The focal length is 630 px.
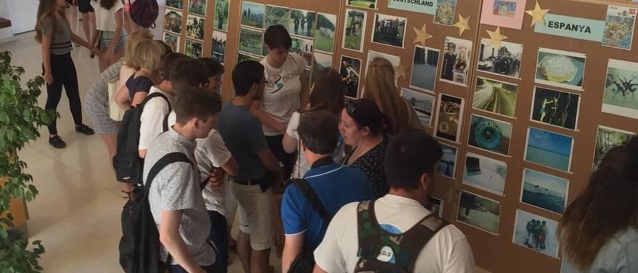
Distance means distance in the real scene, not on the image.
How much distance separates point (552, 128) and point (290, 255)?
1.77 meters

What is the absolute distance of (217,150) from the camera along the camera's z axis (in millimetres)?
2945

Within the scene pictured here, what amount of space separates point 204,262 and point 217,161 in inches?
18.4

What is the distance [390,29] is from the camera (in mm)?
3906

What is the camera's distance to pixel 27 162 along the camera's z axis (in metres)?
5.45

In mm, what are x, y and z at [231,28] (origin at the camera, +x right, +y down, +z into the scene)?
(-674, -827, 4828)

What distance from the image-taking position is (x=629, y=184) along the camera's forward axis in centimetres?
202

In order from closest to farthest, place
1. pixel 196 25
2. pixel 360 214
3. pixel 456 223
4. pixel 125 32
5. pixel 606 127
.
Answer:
1. pixel 360 214
2. pixel 606 127
3. pixel 456 223
4. pixel 196 25
5. pixel 125 32

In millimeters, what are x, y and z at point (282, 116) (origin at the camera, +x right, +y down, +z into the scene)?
(-231, -126, 4027)

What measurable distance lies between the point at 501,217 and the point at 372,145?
4.12 feet

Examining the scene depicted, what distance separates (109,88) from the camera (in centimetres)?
441

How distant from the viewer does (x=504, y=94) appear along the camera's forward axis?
3543 mm

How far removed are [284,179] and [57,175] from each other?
88.7 inches

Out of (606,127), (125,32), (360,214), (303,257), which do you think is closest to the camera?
(360,214)

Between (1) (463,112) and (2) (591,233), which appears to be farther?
(1) (463,112)

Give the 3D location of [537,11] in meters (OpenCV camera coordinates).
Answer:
(1.15, -0.66, 3.31)

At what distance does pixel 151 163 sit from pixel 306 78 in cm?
174

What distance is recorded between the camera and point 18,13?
10.3 m

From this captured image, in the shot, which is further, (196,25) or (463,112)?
(196,25)

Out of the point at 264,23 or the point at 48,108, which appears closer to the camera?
the point at 264,23

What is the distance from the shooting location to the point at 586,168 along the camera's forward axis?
3.36 m

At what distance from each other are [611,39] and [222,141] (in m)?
1.98

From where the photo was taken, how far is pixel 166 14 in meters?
5.32
